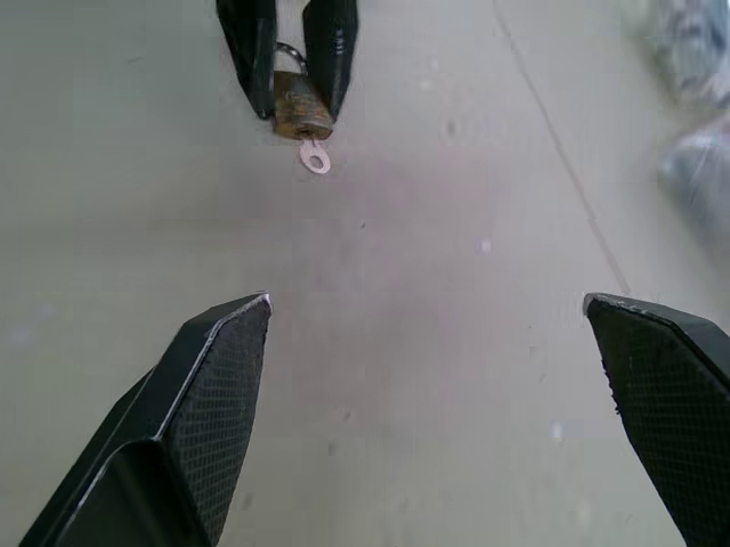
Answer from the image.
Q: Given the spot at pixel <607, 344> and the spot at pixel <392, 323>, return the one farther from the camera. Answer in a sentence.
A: Between the spot at pixel <607, 344> and the spot at pixel <392, 323>, the object deeper in the scene is the spot at pixel <392, 323>.
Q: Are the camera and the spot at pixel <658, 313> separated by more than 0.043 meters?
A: Yes.
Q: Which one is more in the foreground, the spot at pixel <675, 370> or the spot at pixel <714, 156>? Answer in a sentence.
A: Of the spot at pixel <714, 156> and the spot at pixel <675, 370>, the one nearer the lens is the spot at pixel <675, 370>.
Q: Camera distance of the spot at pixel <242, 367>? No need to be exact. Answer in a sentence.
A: The distance between the camera and the spot at pixel <242, 367> comes out to 0.08 meters.
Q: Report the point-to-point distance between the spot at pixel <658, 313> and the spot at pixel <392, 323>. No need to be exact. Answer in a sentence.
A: The Euclidean distance from the spot at pixel <658, 313> to the spot at pixel <392, 323> measures 0.12 meters.
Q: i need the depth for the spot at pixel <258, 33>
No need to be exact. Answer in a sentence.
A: The spot at pixel <258, 33> lies at roughly 0.15 meters from the camera.
